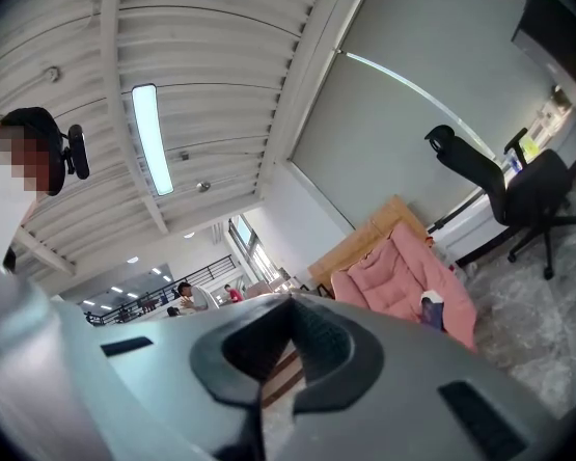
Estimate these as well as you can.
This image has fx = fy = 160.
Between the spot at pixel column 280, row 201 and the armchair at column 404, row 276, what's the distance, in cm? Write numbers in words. two hundred twenty-five centimetres
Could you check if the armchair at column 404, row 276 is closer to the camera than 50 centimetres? no
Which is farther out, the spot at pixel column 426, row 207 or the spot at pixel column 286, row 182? the spot at pixel column 286, row 182
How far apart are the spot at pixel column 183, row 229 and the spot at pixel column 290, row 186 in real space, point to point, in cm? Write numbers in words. one hundred eighty-six centimetres
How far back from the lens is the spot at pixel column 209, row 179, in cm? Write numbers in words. two hundred ten centimetres
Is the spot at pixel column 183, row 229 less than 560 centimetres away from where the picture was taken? yes
